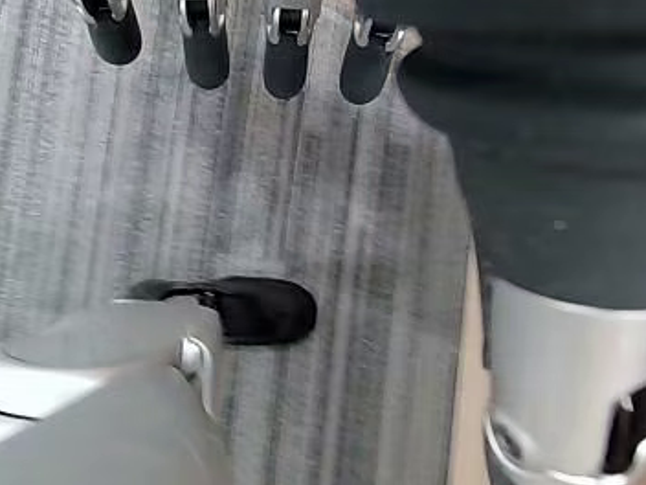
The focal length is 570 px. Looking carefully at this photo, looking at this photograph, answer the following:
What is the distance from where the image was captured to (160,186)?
18.77 inches

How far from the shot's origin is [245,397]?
495 millimetres

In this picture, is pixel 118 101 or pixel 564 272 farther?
pixel 118 101

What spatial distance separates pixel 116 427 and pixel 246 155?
341mm

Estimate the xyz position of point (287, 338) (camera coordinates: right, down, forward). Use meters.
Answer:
(-0.033, 0.083, 0.498)

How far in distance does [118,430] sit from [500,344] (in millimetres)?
150

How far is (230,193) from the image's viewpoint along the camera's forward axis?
49.5 centimetres

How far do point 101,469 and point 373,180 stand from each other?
41.6 cm

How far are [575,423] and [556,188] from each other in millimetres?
32

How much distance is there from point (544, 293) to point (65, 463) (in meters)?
0.137

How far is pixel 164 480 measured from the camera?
16.0 centimetres

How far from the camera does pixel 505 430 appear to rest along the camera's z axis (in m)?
0.082

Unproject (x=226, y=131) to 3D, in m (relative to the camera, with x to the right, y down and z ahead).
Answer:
(-0.086, -0.099, 0.494)

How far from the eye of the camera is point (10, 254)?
0.445m

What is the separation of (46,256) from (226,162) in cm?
17.3

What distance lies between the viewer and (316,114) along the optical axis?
1.702 ft

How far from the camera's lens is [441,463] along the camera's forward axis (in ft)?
1.807

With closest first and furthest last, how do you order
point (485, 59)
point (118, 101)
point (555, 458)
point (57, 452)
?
point (485, 59) < point (555, 458) < point (57, 452) < point (118, 101)

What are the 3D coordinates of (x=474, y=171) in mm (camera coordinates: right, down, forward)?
(16, -8, 63)

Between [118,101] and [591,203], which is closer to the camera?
[591,203]

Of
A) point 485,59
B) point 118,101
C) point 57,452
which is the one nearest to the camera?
point 485,59

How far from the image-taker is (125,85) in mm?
469

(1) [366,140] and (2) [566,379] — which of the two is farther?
(1) [366,140]
